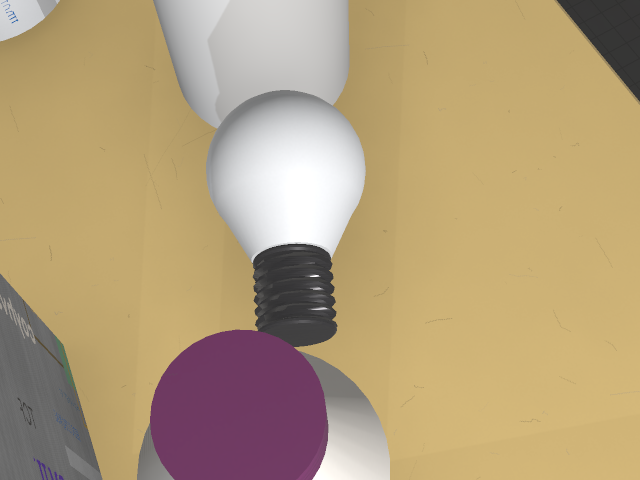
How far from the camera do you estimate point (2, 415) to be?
0.235 m

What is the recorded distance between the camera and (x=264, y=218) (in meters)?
0.321

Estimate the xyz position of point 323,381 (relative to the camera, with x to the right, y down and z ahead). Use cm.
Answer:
(0.1, 2.9, 21.1)

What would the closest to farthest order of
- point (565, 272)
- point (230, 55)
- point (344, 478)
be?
point (344, 478) < point (230, 55) < point (565, 272)

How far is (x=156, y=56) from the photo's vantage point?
396 millimetres

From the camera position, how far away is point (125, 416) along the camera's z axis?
1.119 feet

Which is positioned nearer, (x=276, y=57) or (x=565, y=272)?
(x=276, y=57)

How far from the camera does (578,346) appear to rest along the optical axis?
34.5 centimetres

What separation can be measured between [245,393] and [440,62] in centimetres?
24.0

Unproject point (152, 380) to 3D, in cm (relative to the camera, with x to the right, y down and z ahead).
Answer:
(-5.6, 4.7, 34.6)

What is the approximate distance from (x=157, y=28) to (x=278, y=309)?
0.471 ft

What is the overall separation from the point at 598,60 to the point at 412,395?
147 millimetres

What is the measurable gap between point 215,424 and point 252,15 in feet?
0.549

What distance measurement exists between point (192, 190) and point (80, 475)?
115mm

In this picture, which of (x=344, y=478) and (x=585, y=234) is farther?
(x=585, y=234)

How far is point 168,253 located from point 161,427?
19.2cm

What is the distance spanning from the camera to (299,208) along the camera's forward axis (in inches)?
12.60

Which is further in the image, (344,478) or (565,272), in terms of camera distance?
(565,272)

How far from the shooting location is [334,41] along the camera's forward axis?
1.149 feet

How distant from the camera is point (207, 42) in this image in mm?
327

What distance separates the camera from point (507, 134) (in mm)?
377

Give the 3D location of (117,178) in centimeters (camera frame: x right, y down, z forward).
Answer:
(-7.3, -2.2, 37.6)

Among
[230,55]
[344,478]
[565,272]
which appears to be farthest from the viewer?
[565,272]
